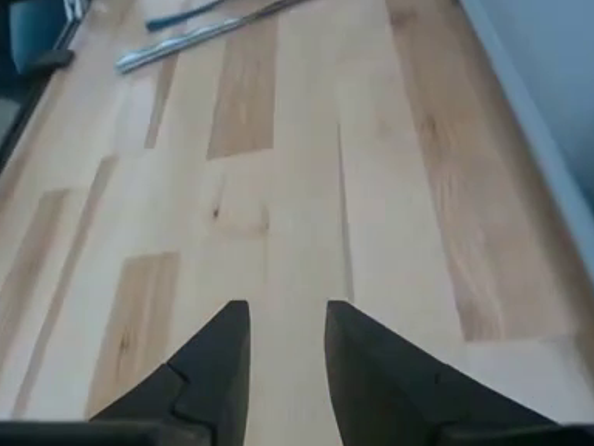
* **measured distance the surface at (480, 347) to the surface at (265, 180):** 15 cm
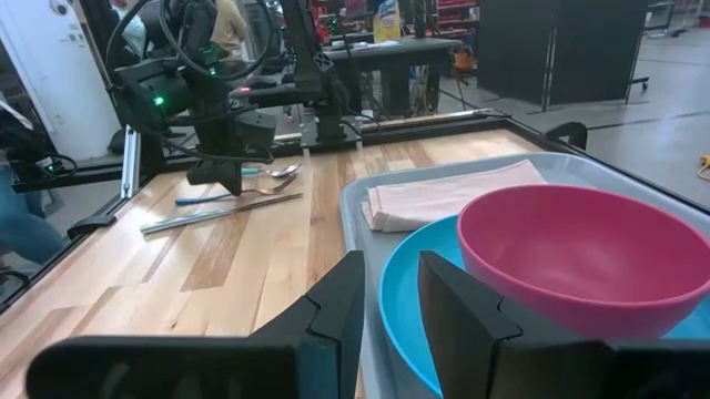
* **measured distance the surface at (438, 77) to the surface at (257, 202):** 113 cm
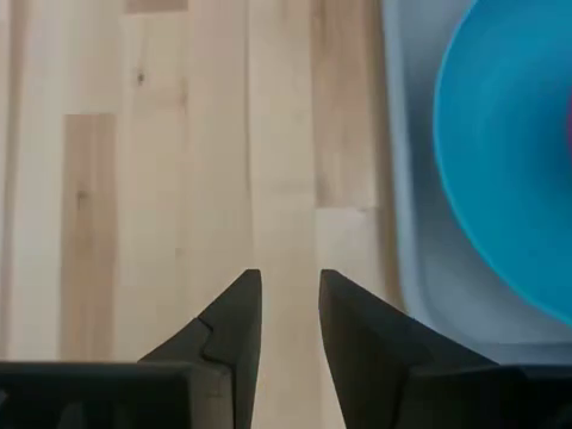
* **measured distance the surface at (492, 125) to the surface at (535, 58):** 5 cm
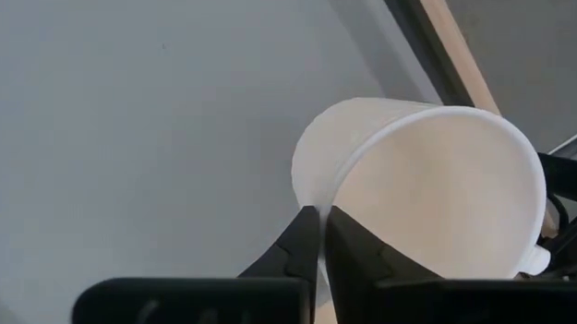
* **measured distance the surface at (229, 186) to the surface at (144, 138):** 6 cm
